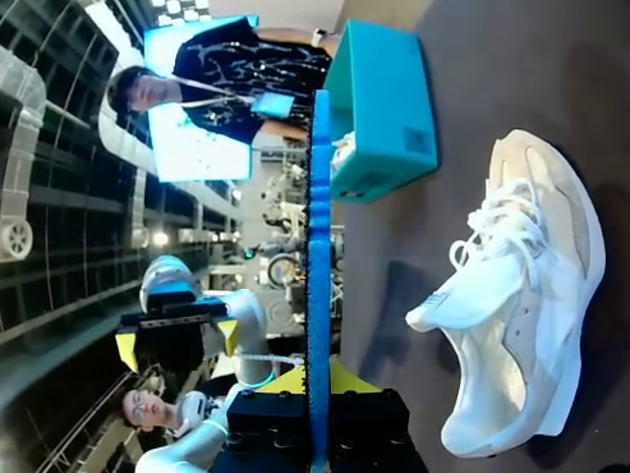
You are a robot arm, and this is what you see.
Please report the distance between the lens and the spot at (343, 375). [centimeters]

about 9.1 centimeters

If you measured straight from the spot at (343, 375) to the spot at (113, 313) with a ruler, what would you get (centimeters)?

about 598.7 centimeters

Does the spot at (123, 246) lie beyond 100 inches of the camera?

yes

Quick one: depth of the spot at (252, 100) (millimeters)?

about 811 millimeters

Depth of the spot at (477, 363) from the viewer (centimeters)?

about 18.6 centimeters

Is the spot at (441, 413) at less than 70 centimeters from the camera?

yes

